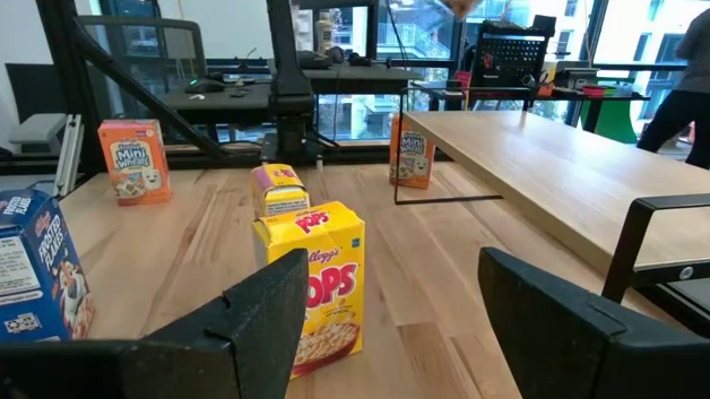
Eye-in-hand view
(1) ok so the spot at pixel (x=164, y=69) and the spot at pixel (x=68, y=100), which one is further away from the camera in this shot
Answer in a sentence.
Solution: Between the spot at pixel (x=164, y=69) and the spot at pixel (x=68, y=100), the object deeper in the scene is the spot at pixel (x=164, y=69).
(2) ok so the spot at pixel (x=415, y=25) and the spot at pixel (x=195, y=28), which one is further away from the camera in this shot
Answer in a sentence.
Solution: Between the spot at pixel (x=415, y=25) and the spot at pixel (x=195, y=28), the object deeper in the scene is the spot at pixel (x=415, y=25).
(3) ok so the spot at pixel (x=276, y=349) and the spot at pixel (x=140, y=131), which one is further away from the camera in this shot
Answer in a sentence.
Solution: Between the spot at pixel (x=276, y=349) and the spot at pixel (x=140, y=131), the object deeper in the scene is the spot at pixel (x=140, y=131).
